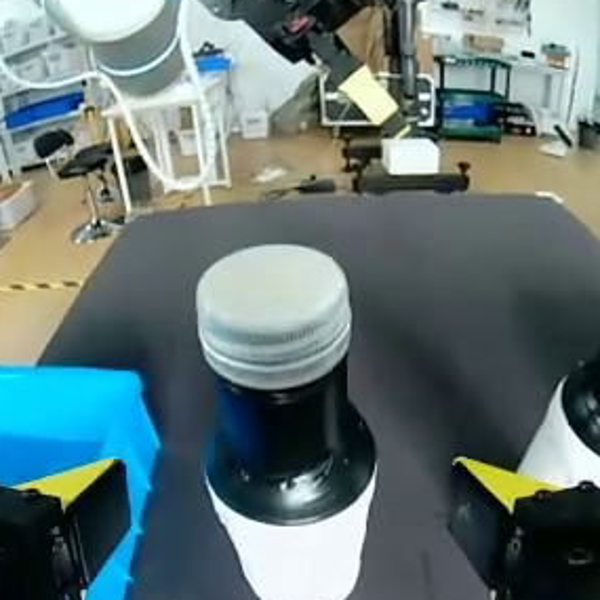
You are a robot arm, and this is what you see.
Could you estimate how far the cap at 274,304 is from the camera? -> about 10.5 cm
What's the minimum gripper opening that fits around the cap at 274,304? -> about 3.7 cm
